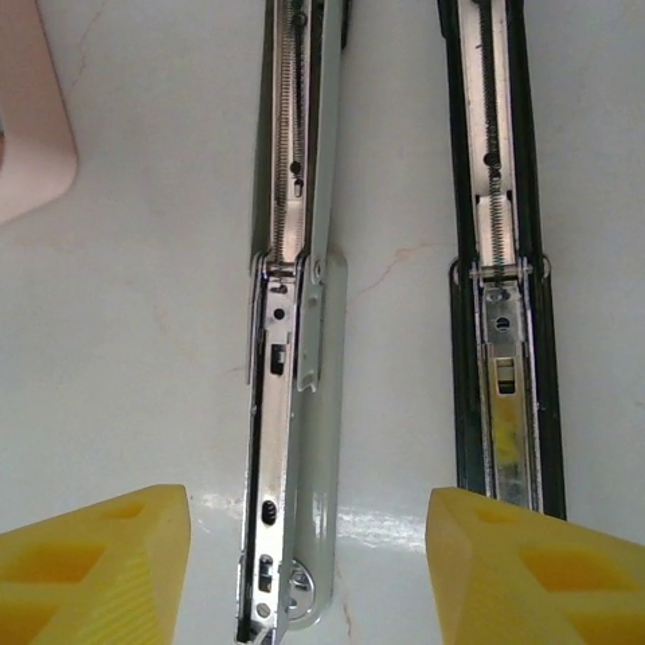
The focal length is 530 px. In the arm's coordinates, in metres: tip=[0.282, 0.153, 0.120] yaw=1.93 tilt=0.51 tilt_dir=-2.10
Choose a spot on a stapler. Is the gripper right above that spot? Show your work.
Stapler: pixel (297, 337)
Where the gripper would land: (403, 392)
Error right in the picture ≈ -0.031 m
Error up in the picture ≈ 0.021 m
Picture right, in the arm's axes = (cos(yaw), sin(yaw)) = (cos(1.93), sin(1.93)) = (-0.352, 0.936)
Picture up, in the arm's axes = (-sin(yaw), cos(yaw)) = (-0.936, -0.352)
Move = error right × picture right + error up × picture up = -0.031 × (-0.352, 0.936) + 0.021 × (-0.936, -0.352) = (-0.009, -0.036) m
Target = tip + move = (0.282, 0.153) + (-0.009, -0.036) = (0.273, 0.117) m
Length of the move = √((-0.009)² + (-0.036)²) = 0.037 m
Lined up (within 0.02 m)? 0.037 ≥ 0.02, so no
